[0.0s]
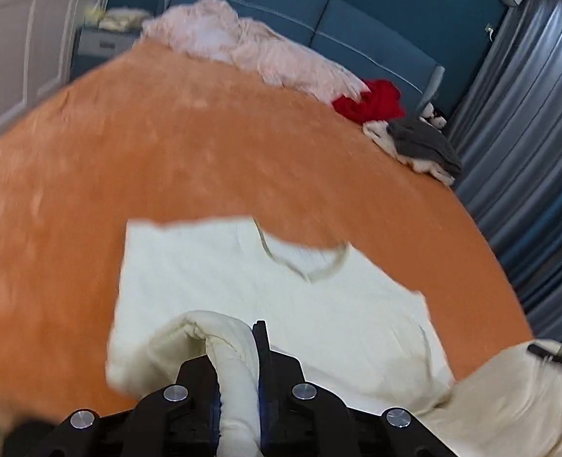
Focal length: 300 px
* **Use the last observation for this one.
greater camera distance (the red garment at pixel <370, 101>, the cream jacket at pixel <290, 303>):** the red garment
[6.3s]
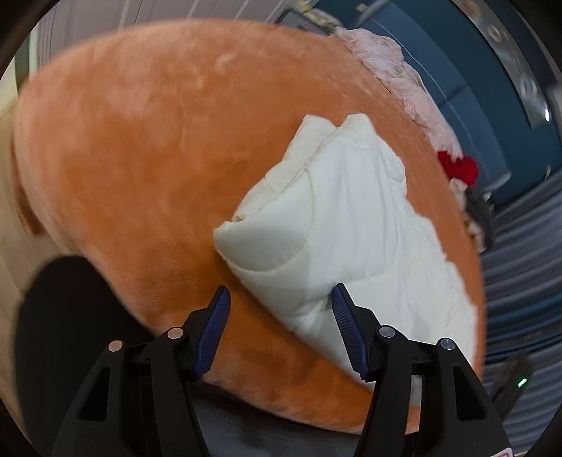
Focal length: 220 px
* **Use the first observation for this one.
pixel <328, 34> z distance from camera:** 1.61 metres
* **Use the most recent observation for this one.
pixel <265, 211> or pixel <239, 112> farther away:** pixel <239, 112>
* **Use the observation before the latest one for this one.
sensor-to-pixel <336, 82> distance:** 1.46 metres
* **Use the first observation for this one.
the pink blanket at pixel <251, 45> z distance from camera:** 1.29 metres
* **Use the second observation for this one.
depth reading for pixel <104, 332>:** 0.10 metres
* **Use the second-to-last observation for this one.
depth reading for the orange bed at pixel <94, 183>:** 0.43 metres
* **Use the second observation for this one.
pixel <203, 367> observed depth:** 0.06 metres
